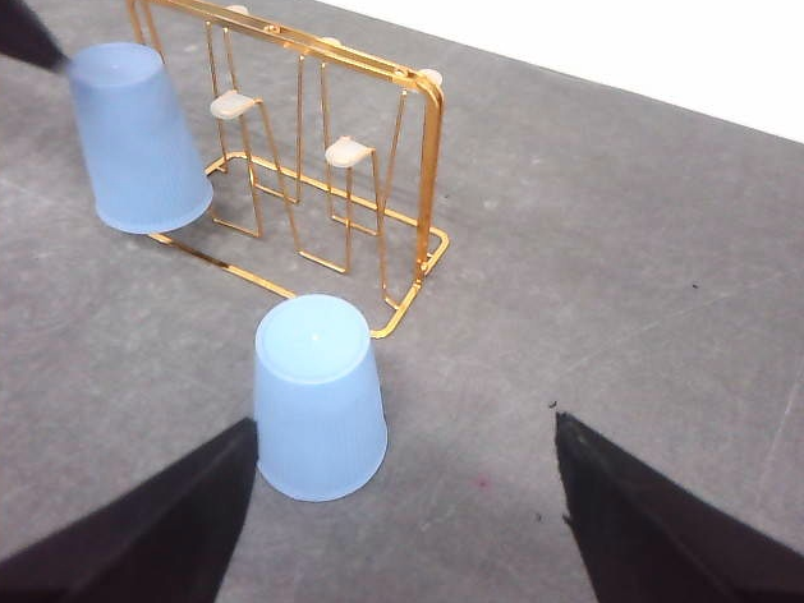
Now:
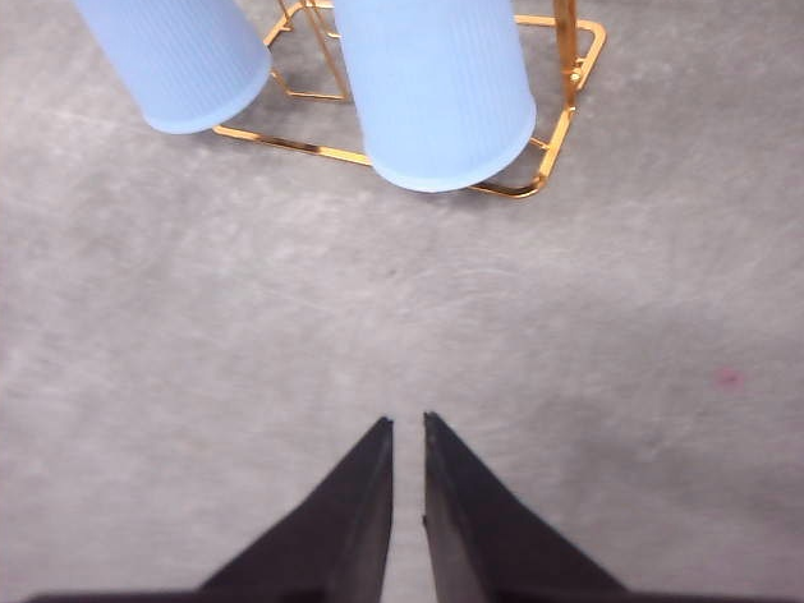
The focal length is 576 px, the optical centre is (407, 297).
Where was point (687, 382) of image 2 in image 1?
[456, 481]
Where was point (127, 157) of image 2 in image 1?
[57, 233]
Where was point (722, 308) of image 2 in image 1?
[485, 437]
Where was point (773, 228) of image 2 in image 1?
[524, 391]
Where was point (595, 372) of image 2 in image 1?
[400, 467]
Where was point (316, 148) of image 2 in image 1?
[228, 266]
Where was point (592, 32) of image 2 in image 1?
[440, 238]
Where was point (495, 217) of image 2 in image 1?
hidden
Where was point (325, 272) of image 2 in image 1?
[217, 362]
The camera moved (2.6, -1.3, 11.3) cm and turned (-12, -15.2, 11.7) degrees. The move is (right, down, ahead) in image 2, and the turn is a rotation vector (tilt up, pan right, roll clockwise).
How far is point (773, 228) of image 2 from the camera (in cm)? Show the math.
Same point in image 1: (524, 391)
Lens distortion: small
With the camera's turn undone = (524, 391) rotated by (12, 15.2, -11.7) degrees = (700, 228)
Disparity in x = 700 - 773 = -73 px
Pixels from centre = 700 - 407 = 293 px
Depth = (focal length * move right - pixels from centre * move ahead) / disparity = (576 * 2.6 - 293 * 11.3) / (-73) = (1497.6 - 3310.9) / (-73) = -1813.3 / (-73) = 24.8 cm
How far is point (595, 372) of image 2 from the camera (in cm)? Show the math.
Same point in image 1: (400, 467)
Lens distortion: small
With the camera's turn undone = (400, 467) rotated by (12, 15.2, -11.7) degrees = (576, 328)
Disparity in y = 328 - 372 = -44 px
Pixels from centre = 328 - 297 = 31 px
Depth = (focal length * move down - pixels from centre * move ahead) / disparity = (576 * (-1.3) - 31 * 11.3) / (-44) = (-748.8 - 350.3) / (-44) = -1099.1 / (-44) = 25.0 cm
